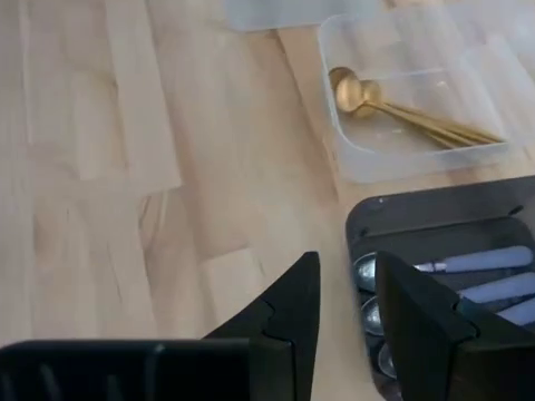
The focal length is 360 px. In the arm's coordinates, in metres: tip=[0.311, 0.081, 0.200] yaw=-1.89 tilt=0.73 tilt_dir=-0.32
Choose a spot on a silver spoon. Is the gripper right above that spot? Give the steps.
Silver spoon: at (515, 256)
Going straight down, the gripper lands at: (329, 315)
Gap right in the image ≈ 0.170 m
Gap up in the image ≈ 0.052 m
Image right, in the arm's axes = (cos(yaw), sin(yaw)) = (cos(-1.89), sin(-1.89)) = (-0.314, -0.949)
Image up, in the arm's axes = (-sin(yaw), cos(yaw)) = (0.949, -0.314)
Move = gap right × image right + gap up × image up = 0.170 × (-0.314, -0.949) + 0.052 × (0.949, -0.314) = (-0.004, -0.178) m
New position = tip + move = (0.311, 0.081) + (-0.004, -0.178) = (0.307, -0.097) m
Distance to move = √((-0.004)² + (-0.178)²) = 0.178 m
Lined up (within 0.02 m)? 0.178 ≥ 0.02, so no
